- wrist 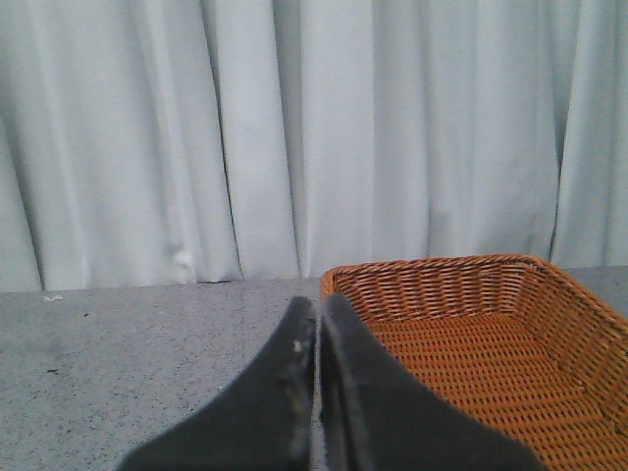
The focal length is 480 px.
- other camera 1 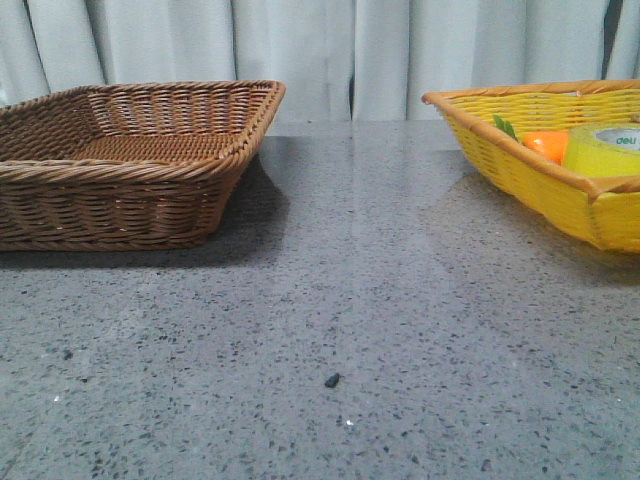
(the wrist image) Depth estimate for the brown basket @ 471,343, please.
47.1 cm.

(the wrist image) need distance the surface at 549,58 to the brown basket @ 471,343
37.6 cm.

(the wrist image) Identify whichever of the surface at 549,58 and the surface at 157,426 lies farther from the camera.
The surface at 549,58.

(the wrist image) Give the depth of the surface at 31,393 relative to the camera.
46.1 cm.

